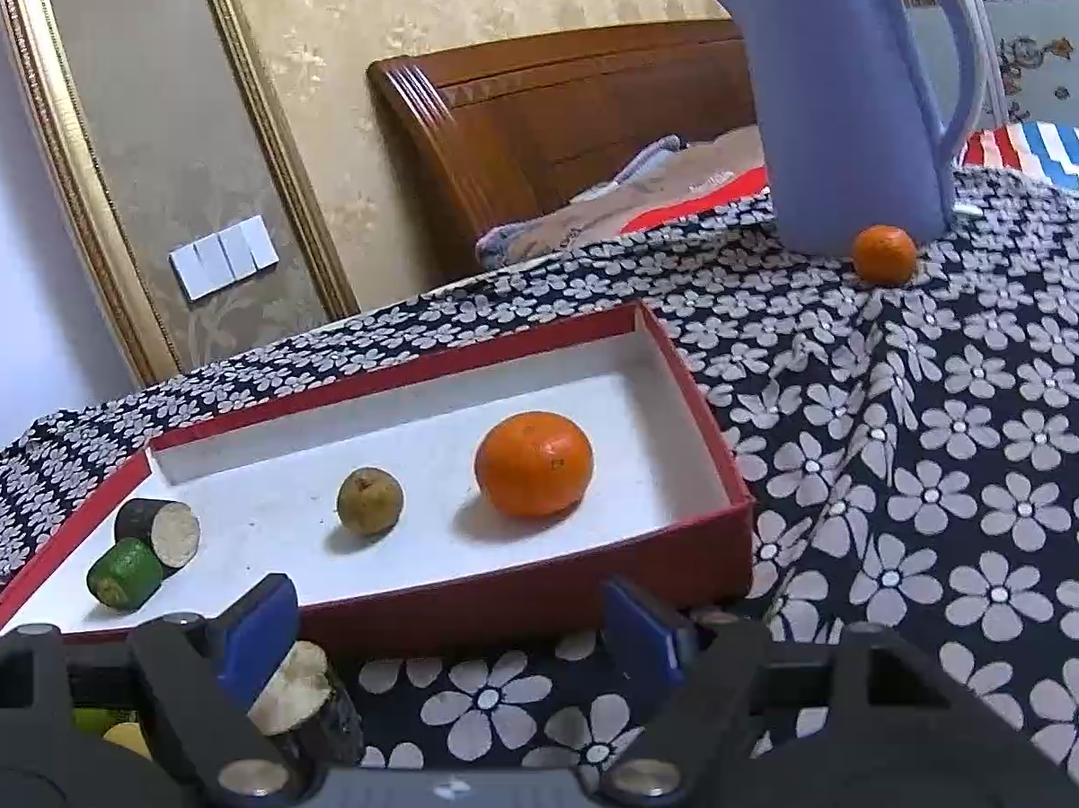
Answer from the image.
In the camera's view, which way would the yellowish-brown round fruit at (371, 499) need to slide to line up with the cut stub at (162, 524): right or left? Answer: Left.
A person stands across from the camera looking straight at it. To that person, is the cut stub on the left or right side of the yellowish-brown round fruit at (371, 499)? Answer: Right.
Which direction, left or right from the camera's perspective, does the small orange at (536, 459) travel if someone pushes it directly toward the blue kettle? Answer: Right.
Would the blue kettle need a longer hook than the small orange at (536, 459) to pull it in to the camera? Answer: Yes.
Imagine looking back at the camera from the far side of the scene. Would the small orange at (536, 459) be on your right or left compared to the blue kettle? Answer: Right.
